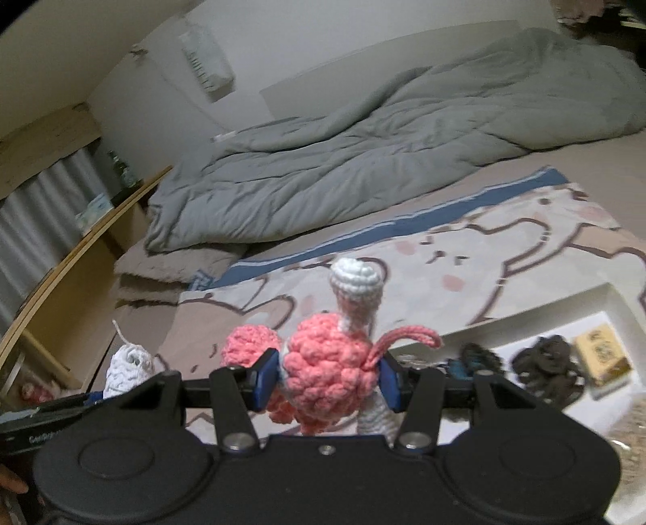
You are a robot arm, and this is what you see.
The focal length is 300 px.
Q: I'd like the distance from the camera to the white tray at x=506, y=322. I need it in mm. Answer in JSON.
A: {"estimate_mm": 300}
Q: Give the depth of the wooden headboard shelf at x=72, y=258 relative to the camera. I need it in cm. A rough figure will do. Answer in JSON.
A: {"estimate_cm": 69}
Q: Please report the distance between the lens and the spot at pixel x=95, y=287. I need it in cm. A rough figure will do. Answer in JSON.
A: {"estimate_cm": 95}
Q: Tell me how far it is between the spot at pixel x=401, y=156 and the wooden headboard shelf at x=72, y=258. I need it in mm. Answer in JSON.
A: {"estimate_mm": 1021}
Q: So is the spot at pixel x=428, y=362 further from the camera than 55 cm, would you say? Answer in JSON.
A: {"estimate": false}
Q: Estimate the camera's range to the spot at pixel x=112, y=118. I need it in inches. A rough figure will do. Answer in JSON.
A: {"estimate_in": 41}
